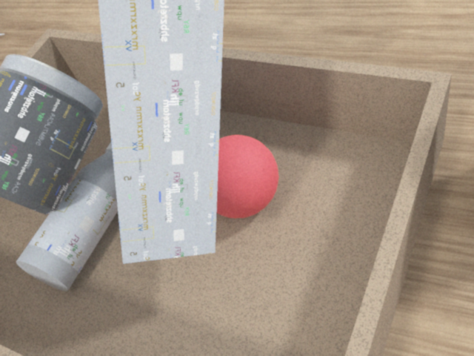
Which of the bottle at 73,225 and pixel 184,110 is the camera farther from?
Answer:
bottle at 73,225
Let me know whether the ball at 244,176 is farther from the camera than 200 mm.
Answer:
yes
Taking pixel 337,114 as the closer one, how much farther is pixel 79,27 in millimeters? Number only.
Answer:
222
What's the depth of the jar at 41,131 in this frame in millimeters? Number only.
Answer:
378
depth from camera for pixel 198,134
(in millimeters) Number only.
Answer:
296
